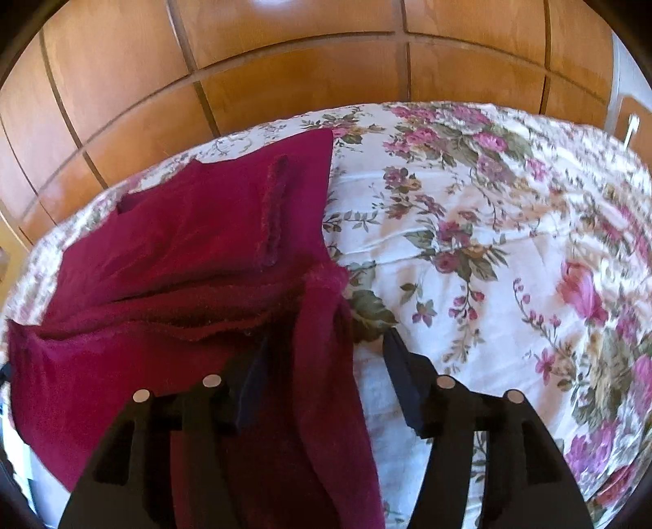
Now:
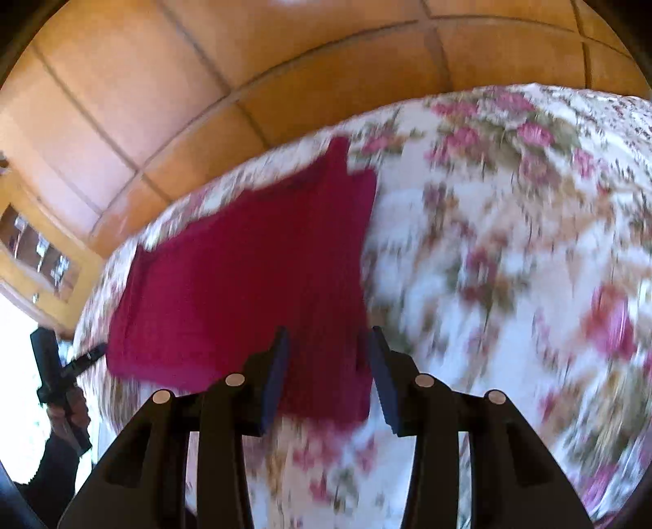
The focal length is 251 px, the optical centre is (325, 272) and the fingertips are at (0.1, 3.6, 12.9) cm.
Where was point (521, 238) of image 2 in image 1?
[487, 216]
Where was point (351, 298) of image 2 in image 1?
[319, 259]
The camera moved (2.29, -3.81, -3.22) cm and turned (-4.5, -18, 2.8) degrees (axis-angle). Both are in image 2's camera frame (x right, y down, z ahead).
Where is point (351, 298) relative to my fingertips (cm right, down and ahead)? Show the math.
Same point in image 1: (319, 259)
Lens distortion: small
Corrected for the turn = (319, 259) rotated by (4.5, 18, -2.8) degrees = (399, 236)
Shift in y = 236 - 298 = -62 px
Pixels from centre = 236 - 272 = -36 px
Depth = (focal length * move down - pixels from centre * move ahead) / shift = (251 * (-3.81) - (-36) * (-3.22)) / (-62) = (-956.31 - 115.92) / (-62) = -1072.23 / (-62) = 17.3 cm
Right of the camera = (x - centre x) * depth / focal length = (351 - 325) * 17.3 / 251 = 1.8 cm
Down from the camera = (y - centre y) * depth / focal length = (298 - 272) * 17.3 / 251 = 1.8 cm
From the fingertips = (right, down, depth) - fingertips = (1.8, 1.8, 17.3) - (0.1, 3.6, 12.9) = (1.7, -1.8, 4.4) cm
Would closing now pinch that exact spot? no
